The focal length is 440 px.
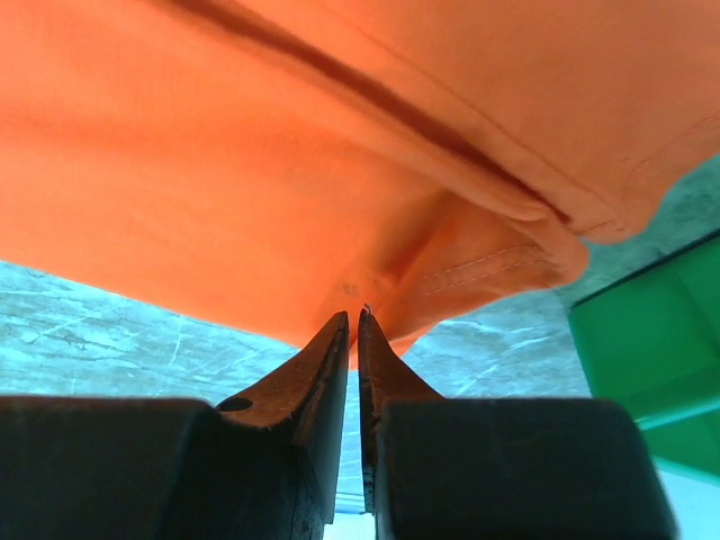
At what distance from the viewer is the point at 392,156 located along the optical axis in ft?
0.411

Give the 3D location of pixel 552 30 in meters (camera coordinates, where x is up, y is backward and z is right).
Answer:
(0.055, -0.103, 0.043)

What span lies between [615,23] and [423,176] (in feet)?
0.197

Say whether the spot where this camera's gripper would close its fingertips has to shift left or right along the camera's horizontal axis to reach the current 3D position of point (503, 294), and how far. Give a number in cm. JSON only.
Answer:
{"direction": "right", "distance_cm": 5.3}

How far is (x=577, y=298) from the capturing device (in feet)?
0.675

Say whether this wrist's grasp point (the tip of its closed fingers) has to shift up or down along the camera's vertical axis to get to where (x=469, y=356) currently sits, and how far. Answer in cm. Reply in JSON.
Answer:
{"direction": "down", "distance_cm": 3.0}

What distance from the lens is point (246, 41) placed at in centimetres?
10.0

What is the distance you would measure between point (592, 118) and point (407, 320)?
8.8 centimetres

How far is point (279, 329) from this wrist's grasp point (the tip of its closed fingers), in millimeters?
56

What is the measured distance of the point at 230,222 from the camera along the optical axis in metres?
0.147

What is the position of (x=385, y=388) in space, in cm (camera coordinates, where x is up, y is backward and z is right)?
(-2.3, -8.4, 0.3)

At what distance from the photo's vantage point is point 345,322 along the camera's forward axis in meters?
0.136

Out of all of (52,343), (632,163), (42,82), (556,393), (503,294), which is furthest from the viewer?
(556,393)

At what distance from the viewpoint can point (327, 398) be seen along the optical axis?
0.257 ft

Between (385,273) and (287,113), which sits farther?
(385,273)

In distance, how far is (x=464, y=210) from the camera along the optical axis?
0.144 m

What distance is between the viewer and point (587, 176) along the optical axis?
0.421ft

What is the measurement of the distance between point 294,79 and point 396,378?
0.244 ft

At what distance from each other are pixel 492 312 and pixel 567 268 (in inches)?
2.42

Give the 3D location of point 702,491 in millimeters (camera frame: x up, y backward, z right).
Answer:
(-167, -327, 249)

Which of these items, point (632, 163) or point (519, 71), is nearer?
point (519, 71)

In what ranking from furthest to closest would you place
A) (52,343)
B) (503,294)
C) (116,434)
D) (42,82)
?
1. (52,343)
2. (503,294)
3. (42,82)
4. (116,434)

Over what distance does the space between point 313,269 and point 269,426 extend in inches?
5.05

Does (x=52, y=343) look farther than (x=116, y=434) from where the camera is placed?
Yes

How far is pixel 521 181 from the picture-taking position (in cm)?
13.1

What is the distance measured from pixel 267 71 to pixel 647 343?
0.551 ft

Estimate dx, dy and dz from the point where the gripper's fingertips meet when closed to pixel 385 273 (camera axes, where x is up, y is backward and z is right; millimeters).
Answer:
(16, -16, 11)
